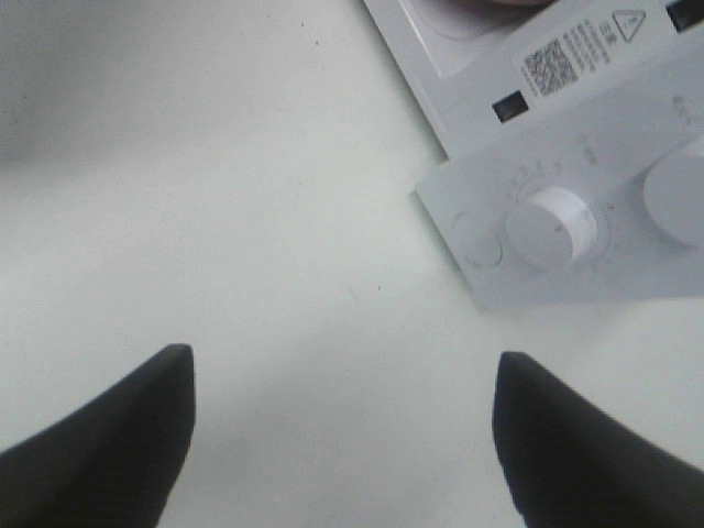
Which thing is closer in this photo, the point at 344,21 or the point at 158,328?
the point at 158,328

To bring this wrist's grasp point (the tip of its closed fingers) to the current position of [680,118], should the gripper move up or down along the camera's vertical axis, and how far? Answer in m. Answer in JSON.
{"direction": "up", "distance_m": 0.074}

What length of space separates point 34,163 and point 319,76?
162 millimetres

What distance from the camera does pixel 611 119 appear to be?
20.8cm

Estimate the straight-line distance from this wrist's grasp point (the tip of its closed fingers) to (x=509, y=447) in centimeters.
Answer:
3.5

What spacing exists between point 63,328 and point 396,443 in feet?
0.617

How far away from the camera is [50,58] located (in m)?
0.279

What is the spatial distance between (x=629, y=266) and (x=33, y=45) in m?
0.300

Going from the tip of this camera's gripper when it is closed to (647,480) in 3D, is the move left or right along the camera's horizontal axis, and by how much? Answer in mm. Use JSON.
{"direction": "right", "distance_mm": 40}

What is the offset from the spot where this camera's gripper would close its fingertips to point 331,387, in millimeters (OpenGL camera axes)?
(-12, -49, -189)

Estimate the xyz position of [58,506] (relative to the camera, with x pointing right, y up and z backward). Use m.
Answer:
(-0.031, -0.027, -0.058)

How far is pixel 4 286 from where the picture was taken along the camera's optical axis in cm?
25.6

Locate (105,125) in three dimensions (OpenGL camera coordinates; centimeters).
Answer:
(-12.7, 6.1, -28.4)

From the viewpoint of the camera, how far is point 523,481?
0.364 feet

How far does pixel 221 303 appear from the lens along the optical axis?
292 millimetres

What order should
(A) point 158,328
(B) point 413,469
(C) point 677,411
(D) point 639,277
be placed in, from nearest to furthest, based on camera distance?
(D) point 639,277 → (A) point 158,328 → (B) point 413,469 → (C) point 677,411

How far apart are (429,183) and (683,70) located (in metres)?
0.153

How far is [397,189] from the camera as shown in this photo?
345 mm

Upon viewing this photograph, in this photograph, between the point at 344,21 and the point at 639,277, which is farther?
the point at 344,21

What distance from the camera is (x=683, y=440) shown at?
16.29 inches

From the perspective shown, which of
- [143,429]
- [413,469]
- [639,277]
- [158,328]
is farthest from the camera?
[413,469]

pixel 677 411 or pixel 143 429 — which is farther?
pixel 677 411

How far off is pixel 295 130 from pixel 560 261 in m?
0.166

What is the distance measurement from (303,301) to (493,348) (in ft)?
0.435

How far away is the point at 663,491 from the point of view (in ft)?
0.242

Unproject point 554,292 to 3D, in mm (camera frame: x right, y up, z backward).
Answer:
(103, -24, -282)

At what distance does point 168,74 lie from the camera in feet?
0.985
